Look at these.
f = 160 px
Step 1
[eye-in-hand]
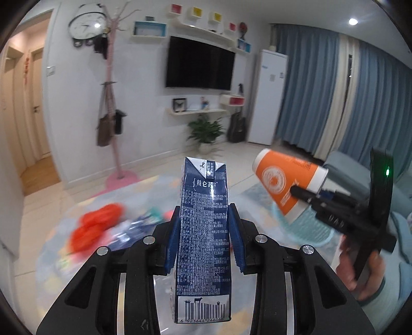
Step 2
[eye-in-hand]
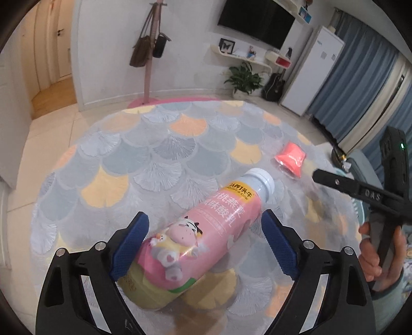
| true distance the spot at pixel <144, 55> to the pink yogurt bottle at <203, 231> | 124.5 centimetres |
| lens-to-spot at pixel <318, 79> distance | 166.6 centimetres |
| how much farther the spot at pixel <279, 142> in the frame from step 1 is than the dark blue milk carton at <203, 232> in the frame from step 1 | 270.3 centimetres |
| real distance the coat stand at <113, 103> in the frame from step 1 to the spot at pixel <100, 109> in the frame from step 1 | 14.0 centimetres |
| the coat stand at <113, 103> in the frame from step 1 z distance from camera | 110.1 centimetres |
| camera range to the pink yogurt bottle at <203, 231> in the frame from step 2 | 9.6 centimetres |
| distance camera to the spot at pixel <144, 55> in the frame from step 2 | 86.1 centimetres |
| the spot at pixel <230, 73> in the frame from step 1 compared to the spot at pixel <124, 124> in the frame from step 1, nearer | the spot at pixel <124, 124> in the frame from step 1 |
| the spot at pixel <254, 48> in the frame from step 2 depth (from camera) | 145.8 centimetres |
